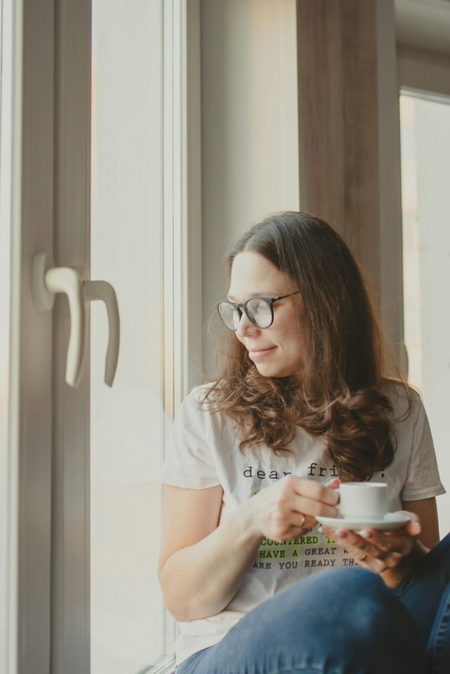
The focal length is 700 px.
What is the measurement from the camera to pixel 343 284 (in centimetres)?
126

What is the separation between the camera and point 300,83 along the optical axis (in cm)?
166

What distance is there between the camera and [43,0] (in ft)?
3.25

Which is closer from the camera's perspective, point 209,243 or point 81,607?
point 81,607

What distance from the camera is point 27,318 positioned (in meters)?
0.97

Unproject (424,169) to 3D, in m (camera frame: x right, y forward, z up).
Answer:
(0.67, 2.34, 0.56)

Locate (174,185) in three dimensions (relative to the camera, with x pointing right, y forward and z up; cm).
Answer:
(-11, 156, 34)

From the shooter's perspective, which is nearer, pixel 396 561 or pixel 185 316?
pixel 396 561

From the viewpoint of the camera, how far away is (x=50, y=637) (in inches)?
39.6

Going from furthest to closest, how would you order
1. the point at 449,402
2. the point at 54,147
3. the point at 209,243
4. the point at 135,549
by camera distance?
the point at 449,402 > the point at 209,243 > the point at 135,549 > the point at 54,147

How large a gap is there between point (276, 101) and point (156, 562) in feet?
3.56

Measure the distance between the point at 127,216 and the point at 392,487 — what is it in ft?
2.27

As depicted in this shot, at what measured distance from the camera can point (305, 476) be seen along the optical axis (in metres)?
1.17

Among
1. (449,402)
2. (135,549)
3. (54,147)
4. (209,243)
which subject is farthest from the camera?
(449,402)

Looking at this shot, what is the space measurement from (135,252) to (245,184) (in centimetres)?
43

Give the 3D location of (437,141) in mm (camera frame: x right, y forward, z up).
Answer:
(709, 2336, 654)

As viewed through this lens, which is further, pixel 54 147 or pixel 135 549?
pixel 135 549

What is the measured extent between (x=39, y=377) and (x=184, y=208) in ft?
2.29

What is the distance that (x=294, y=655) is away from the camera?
0.83 metres

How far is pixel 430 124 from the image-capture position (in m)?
2.29

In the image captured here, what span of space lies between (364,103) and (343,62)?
12cm

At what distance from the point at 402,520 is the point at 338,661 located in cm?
20

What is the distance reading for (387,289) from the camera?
6.07ft
